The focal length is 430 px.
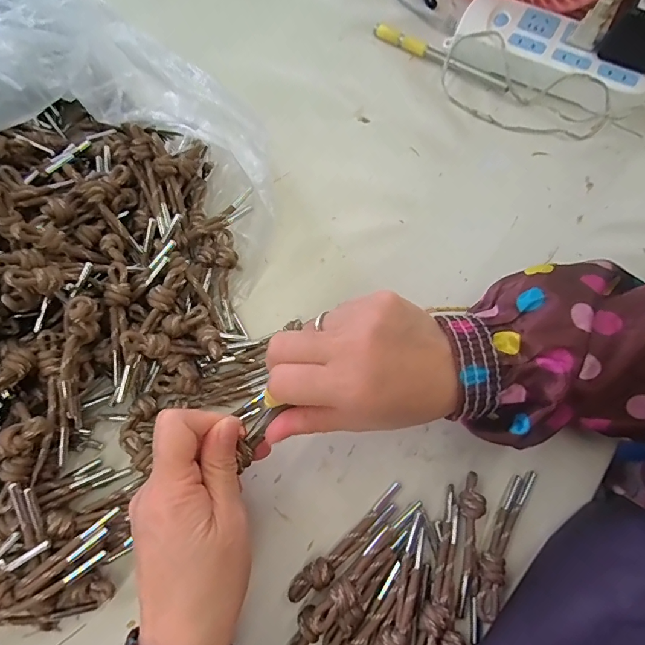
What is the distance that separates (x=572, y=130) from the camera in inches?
15.44

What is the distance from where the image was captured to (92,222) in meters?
0.310

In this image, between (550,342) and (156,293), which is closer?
(550,342)

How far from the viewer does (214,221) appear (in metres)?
0.335

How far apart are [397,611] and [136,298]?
25.4 cm

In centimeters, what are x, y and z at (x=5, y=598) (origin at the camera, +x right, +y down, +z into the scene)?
(-17.7, 15.4, 24.0)

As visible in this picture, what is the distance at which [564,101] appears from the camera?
0.402 m

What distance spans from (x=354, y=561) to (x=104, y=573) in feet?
0.510

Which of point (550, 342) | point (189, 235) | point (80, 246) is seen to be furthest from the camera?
point (189, 235)

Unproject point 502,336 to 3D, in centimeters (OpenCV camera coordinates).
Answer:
(10.1, 0.8, 24.2)

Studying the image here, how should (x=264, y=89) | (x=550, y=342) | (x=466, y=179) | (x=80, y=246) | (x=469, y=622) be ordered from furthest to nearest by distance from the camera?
(x=264, y=89), (x=466, y=179), (x=80, y=246), (x=469, y=622), (x=550, y=342)

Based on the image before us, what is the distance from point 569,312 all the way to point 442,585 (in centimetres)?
17.5

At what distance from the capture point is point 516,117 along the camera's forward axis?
0.402m

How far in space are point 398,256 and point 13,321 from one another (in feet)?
0.915

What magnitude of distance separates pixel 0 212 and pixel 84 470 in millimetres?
170

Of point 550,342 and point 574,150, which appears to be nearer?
point 550,342

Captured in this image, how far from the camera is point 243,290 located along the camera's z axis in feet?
1.115

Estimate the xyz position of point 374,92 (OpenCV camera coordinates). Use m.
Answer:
(0.051, -0.225, 0.420)

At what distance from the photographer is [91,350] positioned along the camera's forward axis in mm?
290

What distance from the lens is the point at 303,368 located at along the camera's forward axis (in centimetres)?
21.8

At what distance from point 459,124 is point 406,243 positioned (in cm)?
14.1

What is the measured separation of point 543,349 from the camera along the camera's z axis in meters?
0.230

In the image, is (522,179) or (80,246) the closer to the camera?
(80,246)
